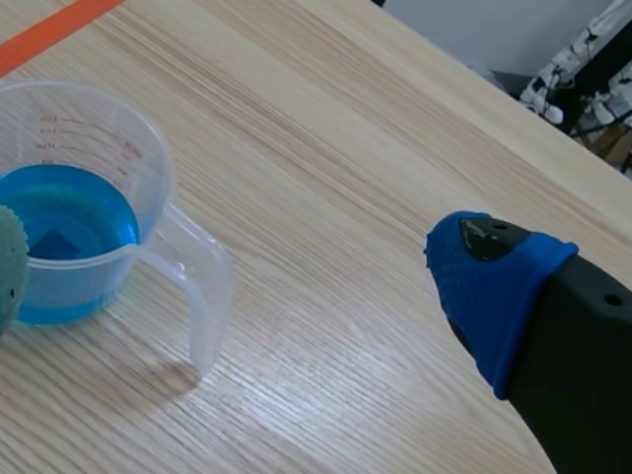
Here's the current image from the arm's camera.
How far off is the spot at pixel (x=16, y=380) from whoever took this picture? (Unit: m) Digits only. 0.260
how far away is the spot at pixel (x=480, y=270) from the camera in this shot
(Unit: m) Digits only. 0.105
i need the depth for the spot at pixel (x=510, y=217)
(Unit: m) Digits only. 0.459
